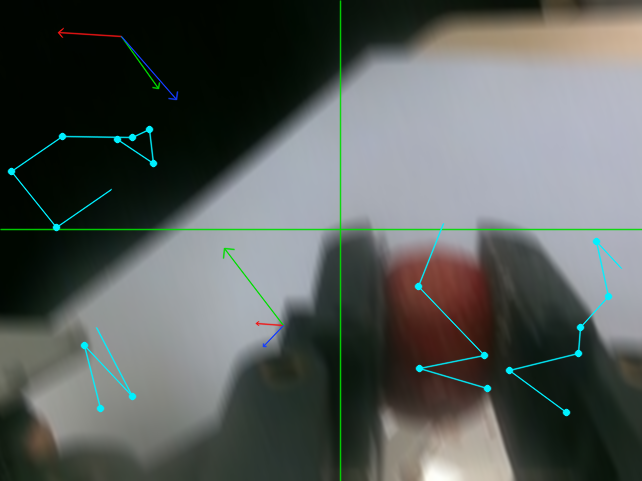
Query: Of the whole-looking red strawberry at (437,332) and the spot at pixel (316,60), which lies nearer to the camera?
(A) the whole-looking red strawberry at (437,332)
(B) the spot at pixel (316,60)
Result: (A) the whole-looking red strawberry at (437,332)
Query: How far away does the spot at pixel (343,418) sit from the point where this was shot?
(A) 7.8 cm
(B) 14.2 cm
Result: (A) 7.8 cm
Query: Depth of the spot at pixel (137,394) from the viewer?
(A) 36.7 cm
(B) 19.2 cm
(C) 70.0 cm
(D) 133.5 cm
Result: (A) 36.7 cm
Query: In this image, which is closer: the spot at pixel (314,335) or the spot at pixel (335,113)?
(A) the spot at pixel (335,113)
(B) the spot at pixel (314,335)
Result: (B) the spot at pixel (314,335)
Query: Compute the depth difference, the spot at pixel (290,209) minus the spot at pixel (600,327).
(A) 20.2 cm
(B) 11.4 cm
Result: (A) 20.2 cm
